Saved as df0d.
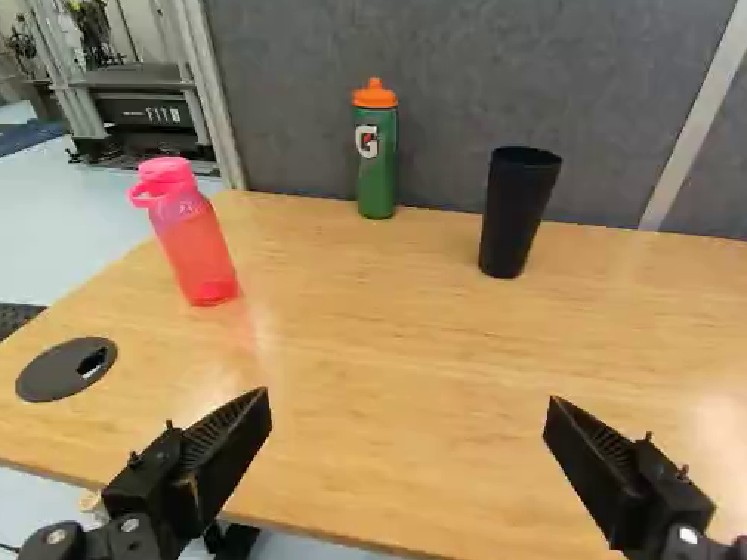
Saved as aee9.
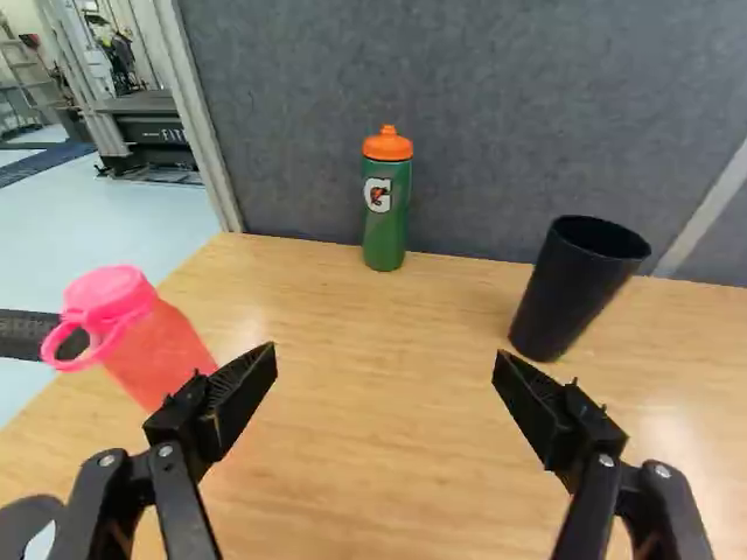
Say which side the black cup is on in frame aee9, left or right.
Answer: Right
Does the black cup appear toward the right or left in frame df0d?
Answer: Right
